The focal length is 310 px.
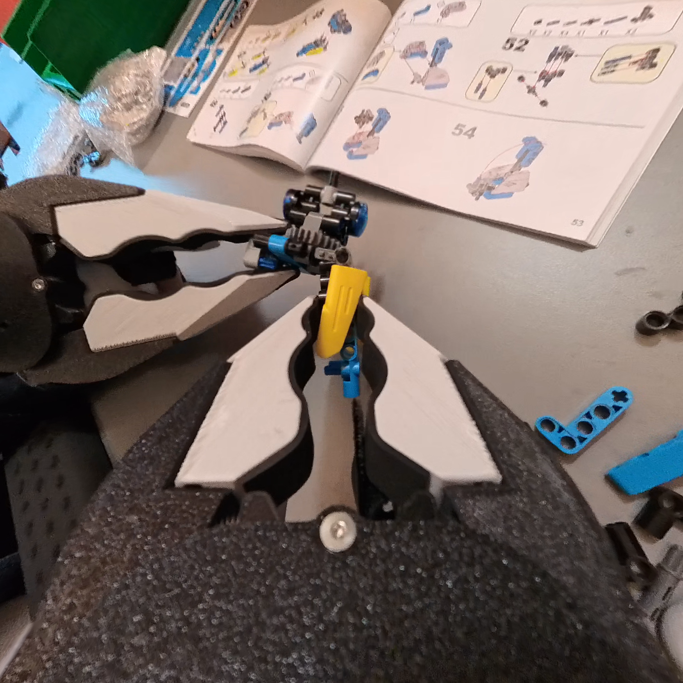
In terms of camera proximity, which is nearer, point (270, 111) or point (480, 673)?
point (480, 673)

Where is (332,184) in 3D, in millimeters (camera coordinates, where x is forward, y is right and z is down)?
(178, -5, -91)

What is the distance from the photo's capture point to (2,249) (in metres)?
0.14

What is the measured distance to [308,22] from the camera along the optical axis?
235mm

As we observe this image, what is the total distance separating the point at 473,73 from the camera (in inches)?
6.72

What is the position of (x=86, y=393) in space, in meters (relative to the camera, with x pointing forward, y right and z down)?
(0.303, -0.243, 0.048)

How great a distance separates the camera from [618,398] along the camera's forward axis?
0.12 metres

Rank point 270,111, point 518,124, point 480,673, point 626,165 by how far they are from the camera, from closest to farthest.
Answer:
point 480,673 → point 626,165 → point 518,124 → point 270,111

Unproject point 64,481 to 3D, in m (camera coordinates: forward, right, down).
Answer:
(0.246, -0.212, 0.106)

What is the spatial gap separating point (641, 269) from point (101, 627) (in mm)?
183

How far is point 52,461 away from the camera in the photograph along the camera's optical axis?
0.850 feet

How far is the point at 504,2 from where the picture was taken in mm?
170

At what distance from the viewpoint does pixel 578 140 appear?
142 mm

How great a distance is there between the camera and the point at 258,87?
0.26 m

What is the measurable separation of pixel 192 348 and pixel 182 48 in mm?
405

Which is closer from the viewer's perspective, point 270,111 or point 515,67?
point 515,67

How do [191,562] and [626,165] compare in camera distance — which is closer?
[191,562]

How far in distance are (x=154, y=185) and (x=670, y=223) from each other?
1.349 ft

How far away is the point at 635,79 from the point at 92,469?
1.331 feet

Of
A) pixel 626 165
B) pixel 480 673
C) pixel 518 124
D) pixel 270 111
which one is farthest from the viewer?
pixel 270 111

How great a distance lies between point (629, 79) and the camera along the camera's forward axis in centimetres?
13.8

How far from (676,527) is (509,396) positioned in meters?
0.06

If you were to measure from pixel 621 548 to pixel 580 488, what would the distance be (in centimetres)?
1.9
